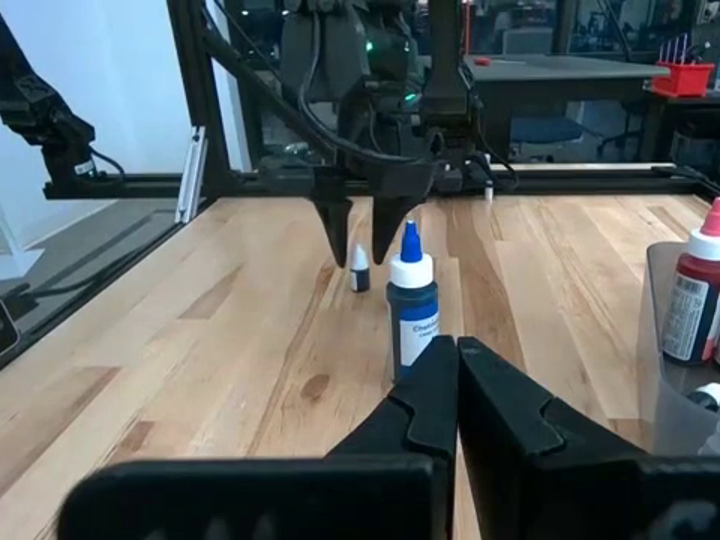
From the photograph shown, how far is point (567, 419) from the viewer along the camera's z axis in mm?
64

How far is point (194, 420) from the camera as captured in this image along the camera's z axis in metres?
0.335

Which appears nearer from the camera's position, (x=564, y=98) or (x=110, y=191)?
(x=110, y=191)

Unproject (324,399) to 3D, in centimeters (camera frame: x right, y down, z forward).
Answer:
(-2.3, 9.0, 34.2)

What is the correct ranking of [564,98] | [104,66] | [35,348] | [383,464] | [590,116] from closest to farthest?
[383,464] → [35,348] → [564,98] → [590,116] → [104,66]

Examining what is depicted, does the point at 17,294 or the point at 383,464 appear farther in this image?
the point at 17,294

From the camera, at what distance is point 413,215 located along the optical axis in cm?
66.4

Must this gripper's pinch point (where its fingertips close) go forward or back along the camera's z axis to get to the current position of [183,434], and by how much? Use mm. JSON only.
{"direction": "forward", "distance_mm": 217}

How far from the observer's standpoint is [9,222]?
2.864m

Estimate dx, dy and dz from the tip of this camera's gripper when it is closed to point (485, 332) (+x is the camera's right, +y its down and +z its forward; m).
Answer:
(0.084, 0.033, 0.294)

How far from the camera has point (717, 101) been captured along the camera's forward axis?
1.949 meters

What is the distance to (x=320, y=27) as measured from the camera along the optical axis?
321 mm

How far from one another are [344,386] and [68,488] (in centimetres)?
17.1

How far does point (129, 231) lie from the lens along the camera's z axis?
68.2cm

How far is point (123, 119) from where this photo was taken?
3423 millimetres

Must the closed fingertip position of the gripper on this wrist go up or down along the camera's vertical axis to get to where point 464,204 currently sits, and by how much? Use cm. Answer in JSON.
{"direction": "up", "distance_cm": 11.3}

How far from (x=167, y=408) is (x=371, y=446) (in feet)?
1.070

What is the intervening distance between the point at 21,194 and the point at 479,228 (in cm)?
307.5

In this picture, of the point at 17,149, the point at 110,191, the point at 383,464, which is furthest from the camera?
the point at 17,149

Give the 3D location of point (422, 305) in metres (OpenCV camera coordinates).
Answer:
(0.041, 0.023, 0.310)

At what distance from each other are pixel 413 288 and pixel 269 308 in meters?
0.197

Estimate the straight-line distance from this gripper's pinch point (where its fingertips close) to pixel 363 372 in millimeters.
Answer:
265

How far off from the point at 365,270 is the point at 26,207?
10.233 ft

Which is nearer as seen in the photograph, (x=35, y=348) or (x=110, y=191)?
(x=35, y=348)

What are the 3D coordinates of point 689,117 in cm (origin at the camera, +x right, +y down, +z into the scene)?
(186.0, -86.3, 255.6)

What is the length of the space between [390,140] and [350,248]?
211 millimetres

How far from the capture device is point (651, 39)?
2567 mm
